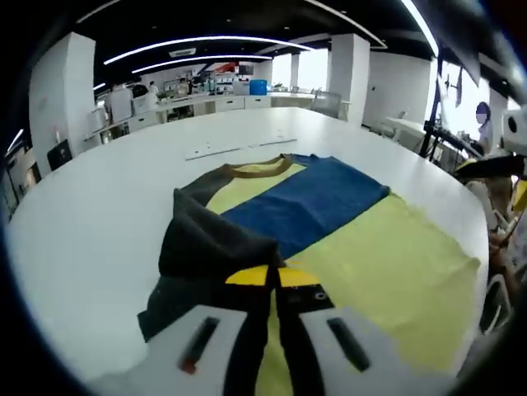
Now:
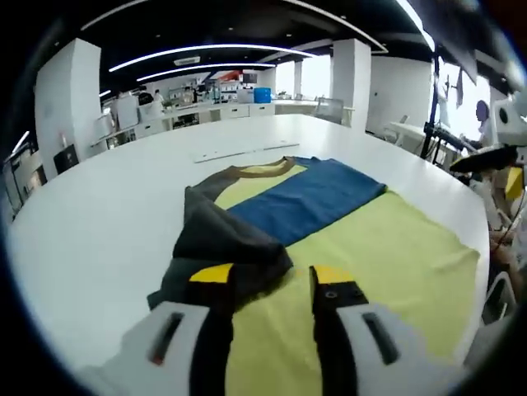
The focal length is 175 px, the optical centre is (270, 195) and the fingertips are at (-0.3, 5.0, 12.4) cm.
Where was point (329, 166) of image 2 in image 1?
[329, 165]
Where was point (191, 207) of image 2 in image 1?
[180, 212]
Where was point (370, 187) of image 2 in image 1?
[372, 190]
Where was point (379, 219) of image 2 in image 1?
[382, 224]
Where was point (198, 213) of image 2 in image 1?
[187, 220]
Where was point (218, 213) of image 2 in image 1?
[210, 219]
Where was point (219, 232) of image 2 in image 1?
[212, 241]
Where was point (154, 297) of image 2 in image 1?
[144, 317]
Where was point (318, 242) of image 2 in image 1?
[320, 252]
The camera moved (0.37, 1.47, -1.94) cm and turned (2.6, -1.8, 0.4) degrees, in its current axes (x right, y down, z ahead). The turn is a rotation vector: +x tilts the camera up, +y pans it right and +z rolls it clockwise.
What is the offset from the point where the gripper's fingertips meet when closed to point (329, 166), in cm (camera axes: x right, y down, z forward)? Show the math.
In image 1: (329, 165)
Lens distortion: small
Without the rotation = (329, 165) rotated by (-2.6, 1.8, -0.4) degrees = (335, 172)
Disparity in x = 335 - 329 = 6 px, too small to triangulate
Depth by eye ≈ 33.7 cm
Right of the camera ≈ 11.9 cm
Down from the camera ≈ -6.0 cm
From the fingertips = (right, down, depth) - fingertips = (11.9, -6.0, 33.7) - (-0.3, 5.0, 12.4) = (12.2, -11.0, 21.3) cm
Between the fingers? no
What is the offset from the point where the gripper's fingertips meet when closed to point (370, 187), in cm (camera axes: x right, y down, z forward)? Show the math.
In image 1: (372, 190)
Lens distortion: large, but it has little effect on this depth
Without the rotation = (372, 190) rotated by (-2.6, 1.8, -0.4) degrees = (379, 197)
Disparity in y = 197 - 187 = 10 px
Pixels from centre = 197 - 195 = 2 px
Depth = (focal length * move down - pixels from centre * move ahead) / disparity = (175 * 1.47 - 2 * (-1.94)) / 10 = (257.25 - (-3.88)) / 10 = 261.13 / 10 = 26.1 cm
Right of the camera ≈ 16.8 cm
Down from the camera ≈ -1.3 cm
From the fingertips = (right, down, depth) - fingertips = (16.8, -1.3, 26.1) - (-0.3, 5.0, 12.4) = (17.1, -6.3, 13.7) cm
Between the fingers? no
